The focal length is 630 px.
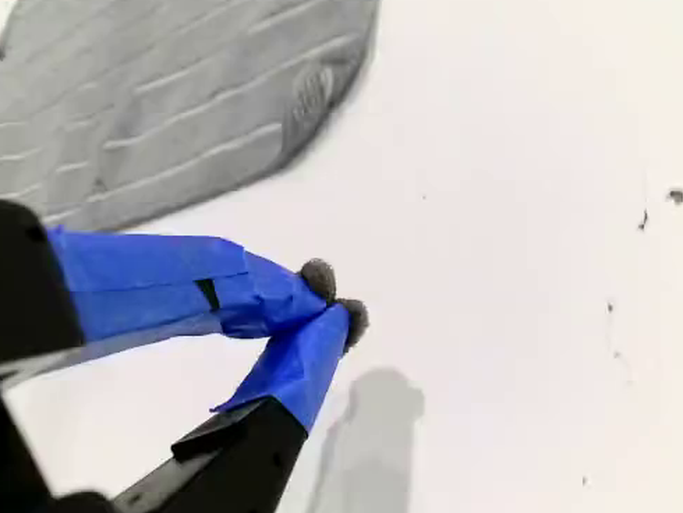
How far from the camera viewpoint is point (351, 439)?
172 millimetres

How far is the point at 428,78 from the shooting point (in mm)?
206

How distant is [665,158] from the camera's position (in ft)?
0.485

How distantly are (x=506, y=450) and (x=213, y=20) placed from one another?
236 mm

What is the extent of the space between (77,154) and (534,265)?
0.240 m

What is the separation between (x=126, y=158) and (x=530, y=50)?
0.606ft

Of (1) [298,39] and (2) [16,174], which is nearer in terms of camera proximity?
(1) [298,39]

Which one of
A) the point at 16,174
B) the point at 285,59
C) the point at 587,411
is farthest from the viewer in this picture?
the point at 16,174

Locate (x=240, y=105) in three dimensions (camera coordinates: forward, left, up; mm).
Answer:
(258, 41, 61)

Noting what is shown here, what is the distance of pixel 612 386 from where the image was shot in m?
0.137

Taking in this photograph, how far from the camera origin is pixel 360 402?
0.175 m

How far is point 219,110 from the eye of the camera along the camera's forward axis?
0.866 ft

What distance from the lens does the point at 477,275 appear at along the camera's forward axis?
0.168 m

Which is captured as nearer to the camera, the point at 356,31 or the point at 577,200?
the point at 577,200

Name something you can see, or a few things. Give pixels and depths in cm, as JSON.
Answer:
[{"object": "towel", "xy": [174, 67], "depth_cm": 29.5}]

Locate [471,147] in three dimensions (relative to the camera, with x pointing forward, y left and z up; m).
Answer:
(0.185, -0.039, 0.033)

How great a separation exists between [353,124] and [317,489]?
119 mm

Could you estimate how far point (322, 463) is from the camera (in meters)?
0.175
